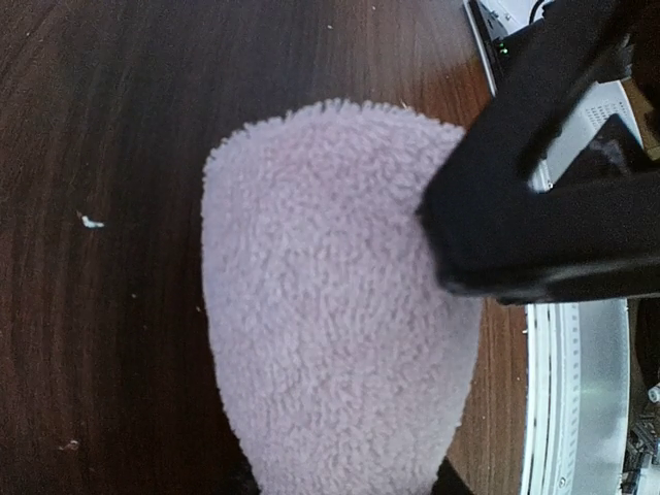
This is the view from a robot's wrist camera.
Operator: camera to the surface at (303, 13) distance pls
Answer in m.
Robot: About 0.141 metres.
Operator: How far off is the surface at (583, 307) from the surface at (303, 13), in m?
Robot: The distance is about 0.365 metres.
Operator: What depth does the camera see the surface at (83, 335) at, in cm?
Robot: I'd say 7.3 centimetres.
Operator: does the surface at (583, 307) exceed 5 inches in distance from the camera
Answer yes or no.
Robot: Yes
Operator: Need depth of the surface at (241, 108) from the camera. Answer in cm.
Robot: It's 11.4 centimetres away.
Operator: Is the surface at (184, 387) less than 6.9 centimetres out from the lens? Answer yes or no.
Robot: No
